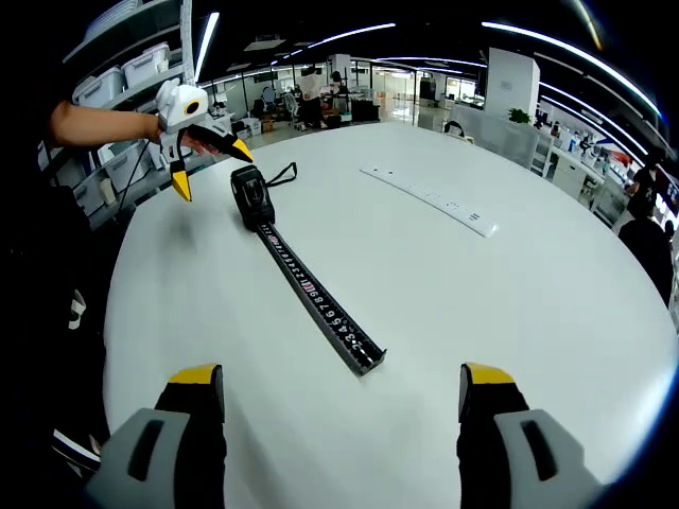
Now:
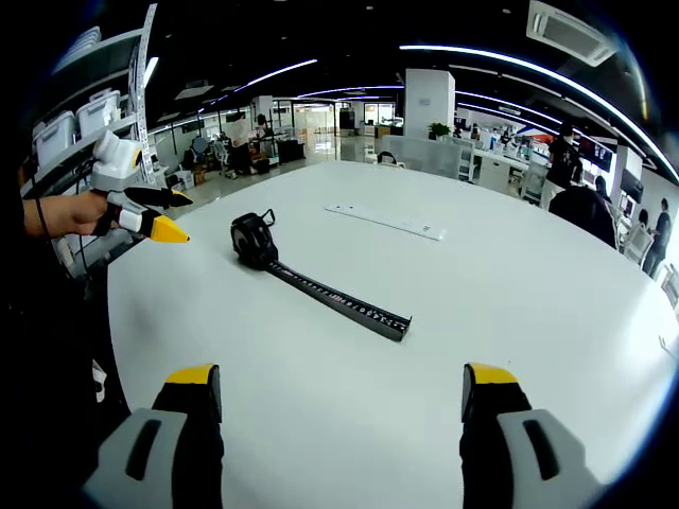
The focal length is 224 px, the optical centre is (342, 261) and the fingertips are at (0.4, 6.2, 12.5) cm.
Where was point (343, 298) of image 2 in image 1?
[315, 289]
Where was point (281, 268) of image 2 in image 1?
[271, 233]
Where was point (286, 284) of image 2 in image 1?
[269, 254]
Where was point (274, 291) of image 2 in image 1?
[252, 259]
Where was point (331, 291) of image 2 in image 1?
[308, 275]
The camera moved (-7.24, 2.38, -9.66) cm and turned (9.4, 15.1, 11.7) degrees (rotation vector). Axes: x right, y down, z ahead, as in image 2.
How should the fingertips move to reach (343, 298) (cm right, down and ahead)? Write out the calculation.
In image 1: (315, 289)
Lens distortion: small
With the camera's turn undone = (315, 289) rotated by (-9.4, -15.1, -11.7) degrees = (261, 343)
Shift in x = 261 - 343 = -82 px
Pixels from centre = 261 - 342 = -81 px
Depth = (focal length · move right - pixels from centre · move ahead) / shift = (224 · (-7.24) - (-81) · (-9.66)) / (-82) = (-1621.76 - 782.46) / (-82) = -2404.22 / (-82) = 29.3 cm
Right of the camera = (x - centre x) · depth / focal length = (343 - 342) · 29.3 / 224 = 0.1 cm
Down from the camera = (y - centre y) · depth / focal length = (298 - 261) · 29.3 / 224 = 4.8 cm
Offset = (right, down, depth) - fingertips = (0.1, 4.8, 29.3) - (0.4, 6.2, 12.5) = (-0.3, -1.4, 16.8) cm
Between the fingers? no
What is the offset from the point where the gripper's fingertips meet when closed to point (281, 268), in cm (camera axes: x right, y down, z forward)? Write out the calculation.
In image 1: (271, 233)
Lens distortion: small
With the camera's turn undone = (271, 233) rotated by (-9.4, -15.1, -11.7) degrees = (198, 292)
Shift in x = 198 - 281 = -83 px
Pixels from centre = 198 - 342 = -144 px
Depth = (focal length · move right - pixels from centre · move ahead) / shift = (224 · (-7.24) - (-144) · (-9.66)) / (-83) = (-1621.76 - 1391.04) / (-83) = -3012.8 / (-83) = 36.3 cm
Right of the camera ≈ -10.2 cm
Down from the camera ≈ 1.2 cm
Offset = (right, down, depth) - fingertips = (-10.2, 1.2, 36.3) - (0.4, 6.2, 12.5) = (-10.6, -5.0, 23.8) cm
Between the fingers? no
